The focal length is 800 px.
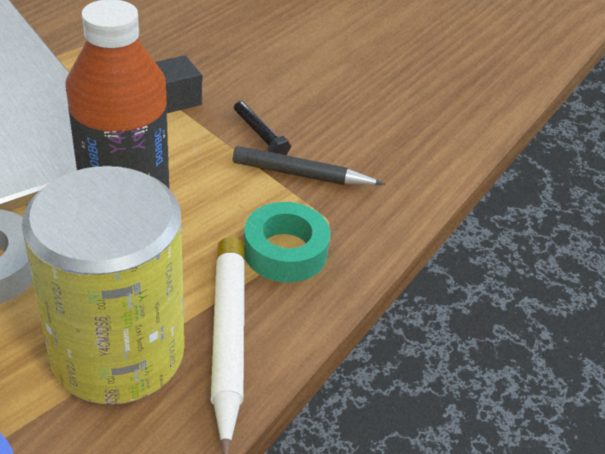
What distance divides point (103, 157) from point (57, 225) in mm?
111

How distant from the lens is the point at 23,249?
482 millimetres

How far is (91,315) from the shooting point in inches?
14.82

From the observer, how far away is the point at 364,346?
1.464 meters

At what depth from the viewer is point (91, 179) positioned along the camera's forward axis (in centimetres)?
39.5

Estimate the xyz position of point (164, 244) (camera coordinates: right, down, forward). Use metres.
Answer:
(-0.064, 0.008, 0.372)

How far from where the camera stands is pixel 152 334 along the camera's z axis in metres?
0.401

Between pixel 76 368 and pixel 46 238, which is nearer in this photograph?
pixel 46 238

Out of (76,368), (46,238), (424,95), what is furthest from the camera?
(424,95)

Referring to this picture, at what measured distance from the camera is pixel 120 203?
1.264ft

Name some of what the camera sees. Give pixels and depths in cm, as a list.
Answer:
- marker [300, 167]: 57.4 cm
- bolt [262, 129]: 60.2 cm

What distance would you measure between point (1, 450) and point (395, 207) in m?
0.303

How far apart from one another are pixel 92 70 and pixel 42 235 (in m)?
0.122

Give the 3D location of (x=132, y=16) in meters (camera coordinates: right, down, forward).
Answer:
(-0.094, -0.116, 0.440)

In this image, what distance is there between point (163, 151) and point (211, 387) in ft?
0.500

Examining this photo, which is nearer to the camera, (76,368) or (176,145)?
(76,368)

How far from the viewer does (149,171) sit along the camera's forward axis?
49.1 cm

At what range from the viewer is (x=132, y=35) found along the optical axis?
1.448 ft
